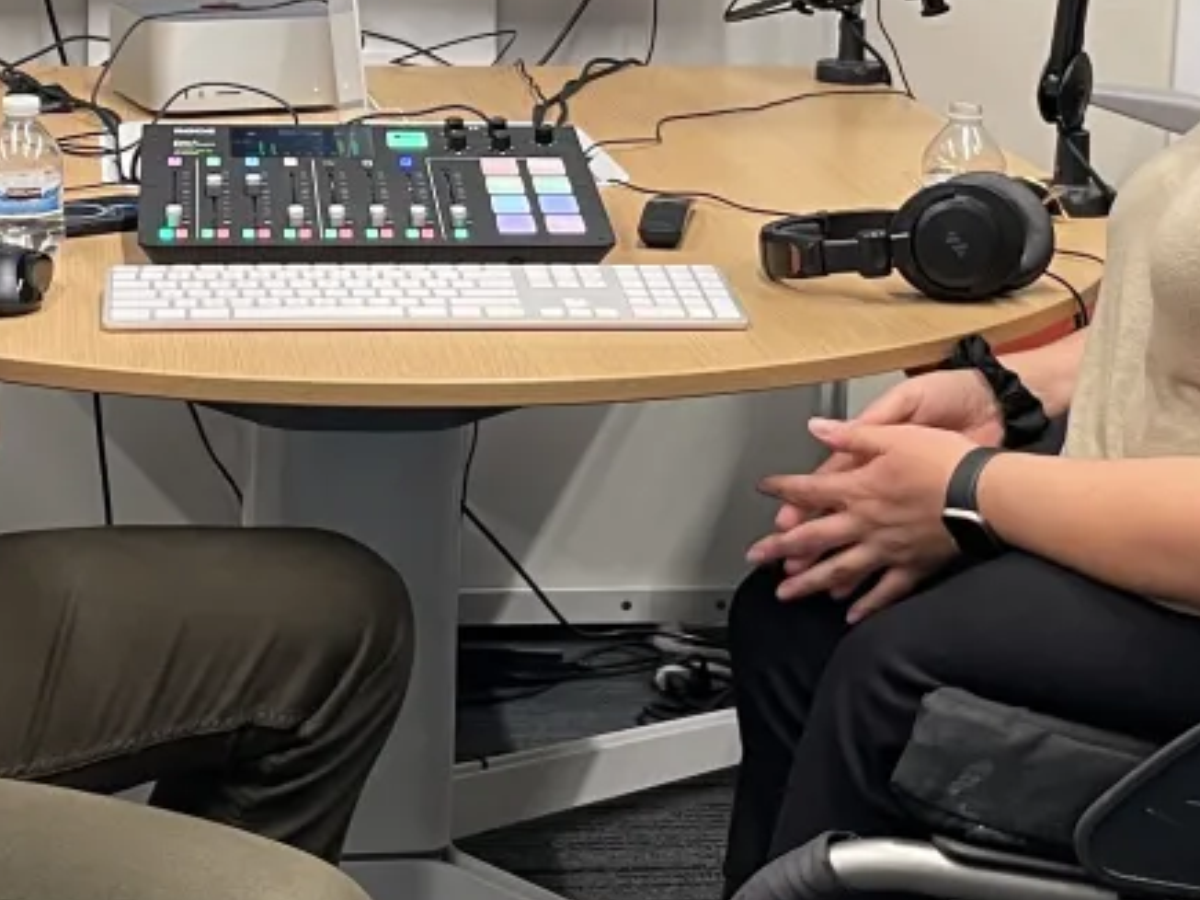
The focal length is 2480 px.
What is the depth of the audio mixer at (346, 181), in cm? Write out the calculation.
Endpoints: (140, 190), (600, 190)
Real span ≈ 34.9 cm
Apparent span = 600 − 140 = 460 px
Depth = focal length × real span / apparent span = 2480 × 34.9 / 460 = 188.2 cm
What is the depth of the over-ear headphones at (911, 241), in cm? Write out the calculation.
Endpoints: (766, 276), (1050, 211)
Real span ≈ 20.9 cm
Apparent span = √((1050 − 766)² + (276 − 211)²) = 291 px
Depth = focal length × real span / apparent span = 2480 × 20.9 / 291 = 178.1 cm
